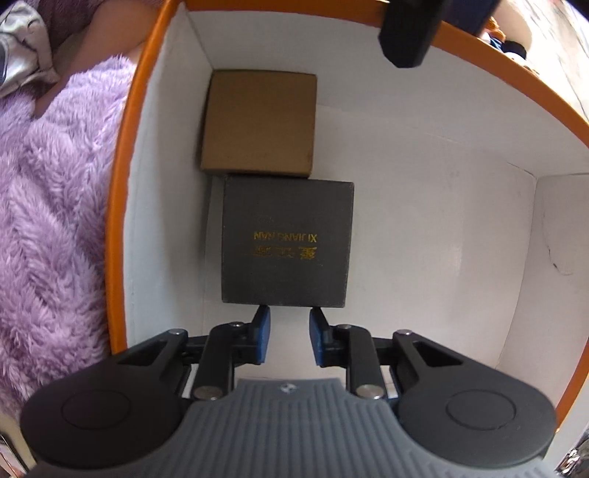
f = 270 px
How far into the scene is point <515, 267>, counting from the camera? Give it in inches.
7.3 inches

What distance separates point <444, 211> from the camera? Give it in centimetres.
17.8 centimetres

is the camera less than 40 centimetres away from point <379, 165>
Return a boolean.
True

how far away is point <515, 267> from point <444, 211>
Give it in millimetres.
96 millimetres

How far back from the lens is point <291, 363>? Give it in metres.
0.174 metres

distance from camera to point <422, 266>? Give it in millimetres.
183 millimetres

